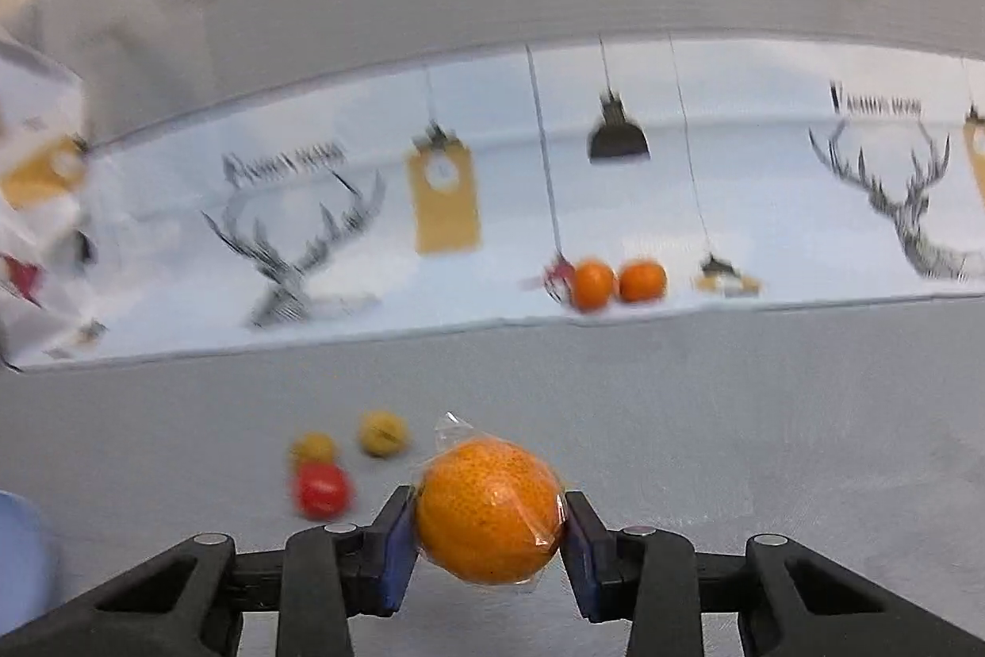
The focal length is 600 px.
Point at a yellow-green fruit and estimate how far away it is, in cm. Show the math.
Position in the image: (385, 436)
Endpoints: (358, 434), (408, 434)
Size in the image = 408 − 358 = 50 px
Real size ≈ 2.8 cm
Depth = focal length × real size / size in the image = 600 × 2.8 / 50 = 33.6 cm
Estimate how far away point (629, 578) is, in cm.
9.3
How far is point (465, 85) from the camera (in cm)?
50.2
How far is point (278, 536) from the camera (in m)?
0.276
